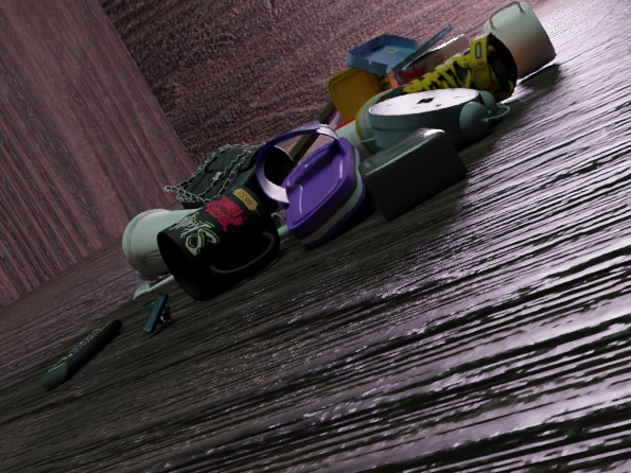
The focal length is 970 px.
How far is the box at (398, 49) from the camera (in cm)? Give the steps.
Opposite edges: (345, 61), (452, 27)
Actual size across the line of sight ≈ 15.8 cm
Size in the image = √((452 − 345)² + (61 − 27)²) = 112 px
Distance from the camera = focal length × actual size ÷ size in the image = 970 × 15.8 ÷ 112 = 136.8 cm
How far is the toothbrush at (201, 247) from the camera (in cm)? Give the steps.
Opposite edges: (126, 258), (277, 226)
Actual size across the line of sight ≈ 18.6 cm
Size in the image = √((277 − 126)² + (258 − 226)²) = 154 px
Distance from the camera = focal length × actual size ÷ size in the image = 970 × 18.6 ÷ 154 = 117.2 cm
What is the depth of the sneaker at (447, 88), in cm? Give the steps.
Opposite edges: (367, 147), (515, 63)
Actual size across the line of sight ≈ 20.7 cm
Size in the image = √((515 − 367)² + (147 − 63)²) = 170 px
Distance from the camera = focal length × actual size ÷ size in the image = 970 × 20.7 ÷ 170 = 118.1 cm
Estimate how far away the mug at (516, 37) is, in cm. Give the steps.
Opposite edges: (498, 8), (540, 69)
Actual size across the line of sight ≈ 10.0 cm
Size in the image = √((540 − 498)² + (69 − 8)²) = 74 px
Distance from the camera = focal length × actual size ÷ size in the image = 970 × 10.0 ÷ 74 = 131.1 cm
